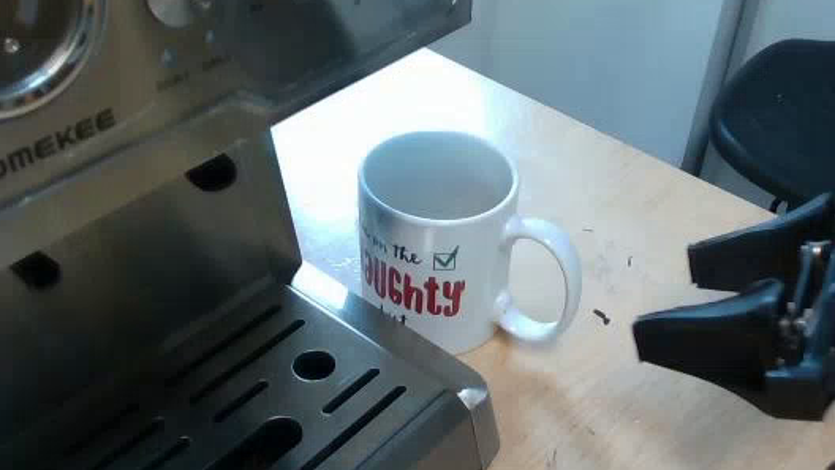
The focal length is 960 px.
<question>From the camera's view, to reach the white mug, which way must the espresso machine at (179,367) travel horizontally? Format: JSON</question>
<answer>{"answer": "right"}</answer>
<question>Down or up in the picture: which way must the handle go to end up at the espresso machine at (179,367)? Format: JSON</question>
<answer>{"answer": "down"}</answer>
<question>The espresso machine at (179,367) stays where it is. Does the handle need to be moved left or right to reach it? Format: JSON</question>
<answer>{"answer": "left"}</answer>
